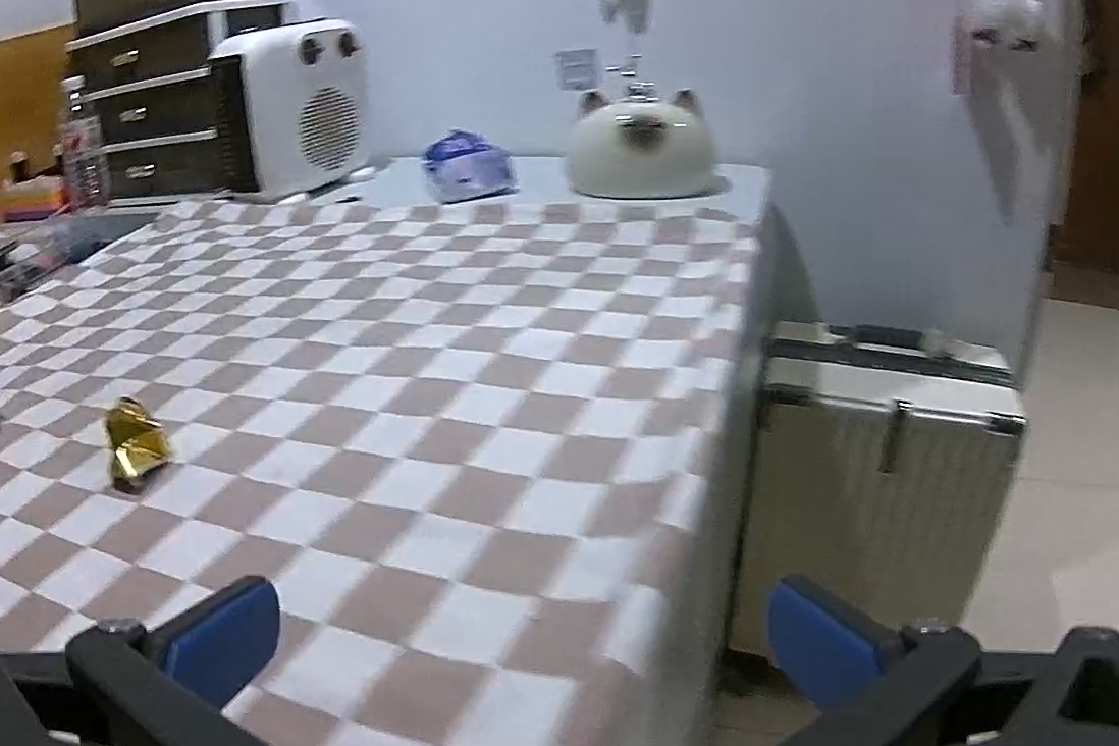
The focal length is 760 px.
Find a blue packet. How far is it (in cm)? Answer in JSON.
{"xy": [469, 167], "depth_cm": 86.1}
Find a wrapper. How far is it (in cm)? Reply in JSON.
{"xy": [135, 447], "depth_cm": 40.5}
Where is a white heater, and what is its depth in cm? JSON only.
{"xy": [301, 106], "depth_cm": 89.3}
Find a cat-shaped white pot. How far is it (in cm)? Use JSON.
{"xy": [647, 152], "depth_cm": 80.4}
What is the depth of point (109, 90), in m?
0.99
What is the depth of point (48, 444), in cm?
44.1
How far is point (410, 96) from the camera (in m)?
1.10
